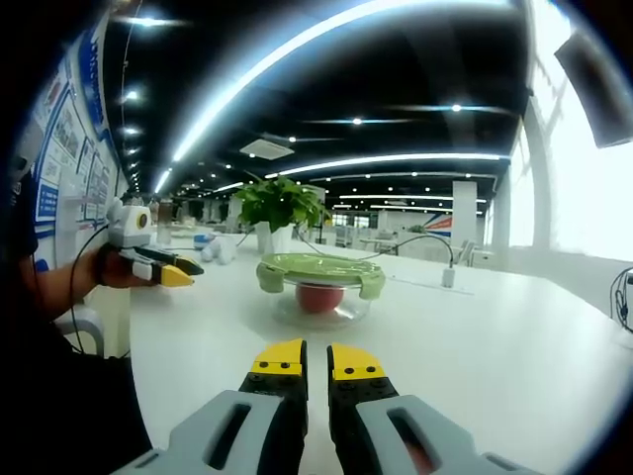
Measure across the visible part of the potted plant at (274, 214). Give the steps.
Actual span ≈ 26.3 cm
Edge pixels: (254, 226), (311, 192)
Span in pixels = √((311 − 254)² + (226 − 192)²) = 66 px
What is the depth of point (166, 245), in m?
0.712
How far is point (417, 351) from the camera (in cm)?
19.1
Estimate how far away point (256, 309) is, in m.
0.278
